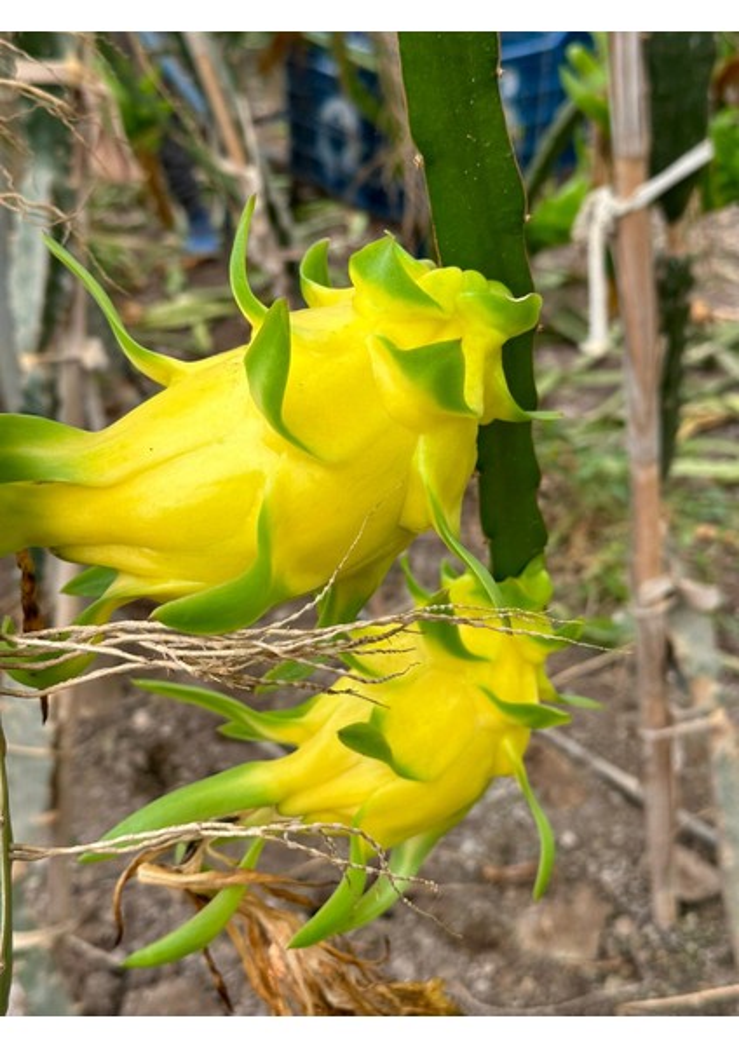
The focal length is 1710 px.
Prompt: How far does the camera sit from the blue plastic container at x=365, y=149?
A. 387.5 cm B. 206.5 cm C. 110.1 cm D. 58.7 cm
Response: B.

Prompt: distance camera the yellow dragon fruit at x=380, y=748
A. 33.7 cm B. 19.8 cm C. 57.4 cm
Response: C.

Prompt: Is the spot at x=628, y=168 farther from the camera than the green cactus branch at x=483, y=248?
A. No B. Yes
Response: B.

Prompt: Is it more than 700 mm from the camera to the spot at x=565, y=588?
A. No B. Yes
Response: B.

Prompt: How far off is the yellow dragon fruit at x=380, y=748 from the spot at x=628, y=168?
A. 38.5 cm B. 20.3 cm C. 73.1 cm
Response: A.

